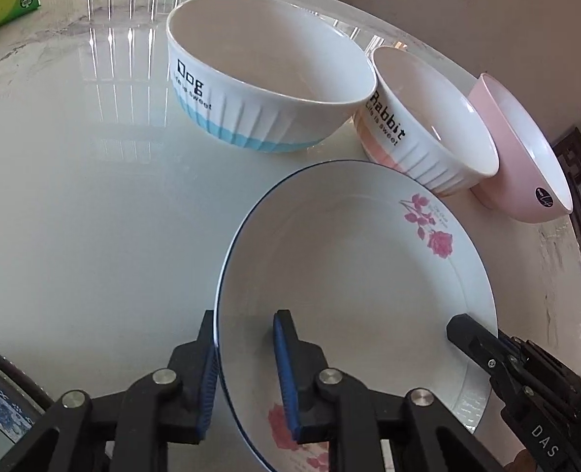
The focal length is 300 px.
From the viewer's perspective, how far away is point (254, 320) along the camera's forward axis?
117 mm

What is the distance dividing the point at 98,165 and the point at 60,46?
0.145 meters

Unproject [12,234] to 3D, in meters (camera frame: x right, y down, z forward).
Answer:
(-0.135, -0.001, 0.101)

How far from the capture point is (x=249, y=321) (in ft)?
0.373

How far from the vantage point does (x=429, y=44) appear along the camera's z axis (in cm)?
94.7

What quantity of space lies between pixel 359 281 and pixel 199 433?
11.8 centimetres

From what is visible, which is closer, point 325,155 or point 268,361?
point 268,361

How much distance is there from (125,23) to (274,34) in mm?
145

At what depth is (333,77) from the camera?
0.560 ft

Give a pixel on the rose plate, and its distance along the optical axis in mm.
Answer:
(355, 272), 161 mm

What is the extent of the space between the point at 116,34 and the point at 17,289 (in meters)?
0.215

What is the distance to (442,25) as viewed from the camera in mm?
854

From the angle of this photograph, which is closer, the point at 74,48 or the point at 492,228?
the point at 74,48

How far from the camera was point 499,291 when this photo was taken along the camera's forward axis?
0.713 ft

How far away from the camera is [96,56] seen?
16.3 cm

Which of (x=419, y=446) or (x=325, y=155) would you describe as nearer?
(x=419, y=446)

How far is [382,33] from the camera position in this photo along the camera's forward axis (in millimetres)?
357

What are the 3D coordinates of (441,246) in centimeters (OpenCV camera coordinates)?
(9.7, 0.6, 17.6)
